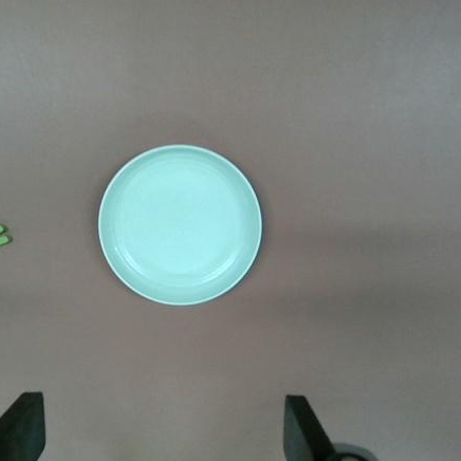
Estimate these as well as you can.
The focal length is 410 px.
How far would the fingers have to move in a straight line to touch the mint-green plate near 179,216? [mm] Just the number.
369
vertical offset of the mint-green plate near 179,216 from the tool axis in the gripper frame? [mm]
up 68
